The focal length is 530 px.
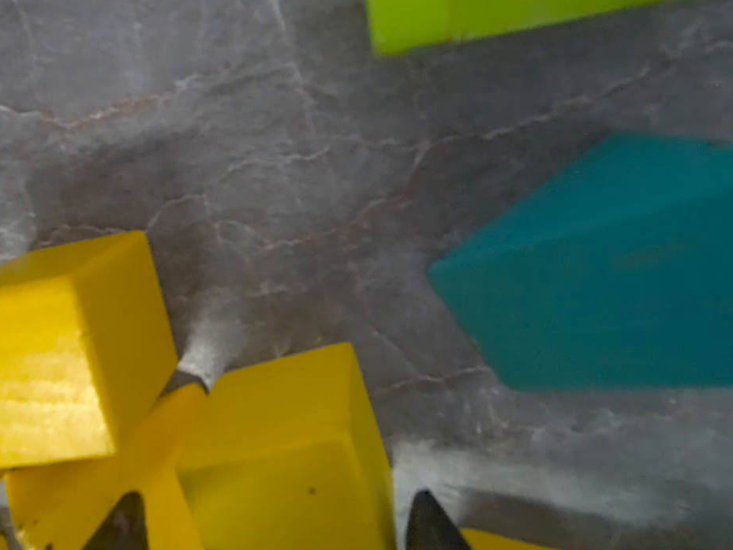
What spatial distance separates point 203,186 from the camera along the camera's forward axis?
3.97 inches

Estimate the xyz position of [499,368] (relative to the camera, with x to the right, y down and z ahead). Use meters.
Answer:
(0.024, 0.016, 0.111)

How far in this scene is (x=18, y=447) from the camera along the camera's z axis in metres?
0.084

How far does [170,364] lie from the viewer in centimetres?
10.7

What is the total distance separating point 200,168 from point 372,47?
0.127 ft

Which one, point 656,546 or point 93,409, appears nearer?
point 93,409

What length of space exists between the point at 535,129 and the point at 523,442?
58mm

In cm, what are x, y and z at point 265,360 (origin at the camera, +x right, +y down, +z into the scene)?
(-2.2, 1.7, 11.2)

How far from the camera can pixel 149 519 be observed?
0.107 meters

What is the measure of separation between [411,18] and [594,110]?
0.150 feet

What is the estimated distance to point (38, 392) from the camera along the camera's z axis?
8.0 centimetres

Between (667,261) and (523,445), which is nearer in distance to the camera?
(667,261)

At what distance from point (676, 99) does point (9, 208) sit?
128 millimetres

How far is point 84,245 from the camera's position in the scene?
0.329ft

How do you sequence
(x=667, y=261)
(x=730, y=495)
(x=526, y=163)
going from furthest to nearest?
(x=730, y=495)
(x=526, y=163)
(x=667, y=261)

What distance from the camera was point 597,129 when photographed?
0.099m

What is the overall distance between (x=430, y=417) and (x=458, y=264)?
3.4 centimetres

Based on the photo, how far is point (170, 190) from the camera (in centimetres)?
10.1

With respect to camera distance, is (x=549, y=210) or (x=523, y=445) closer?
(x=549, y=210)

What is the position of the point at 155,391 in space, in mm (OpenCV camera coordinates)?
(-41, 21, 99)

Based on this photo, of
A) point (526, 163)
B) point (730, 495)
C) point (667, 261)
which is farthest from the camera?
point (730, 495)

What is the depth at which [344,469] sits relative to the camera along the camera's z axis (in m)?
0.083

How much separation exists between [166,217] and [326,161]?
0.034 m
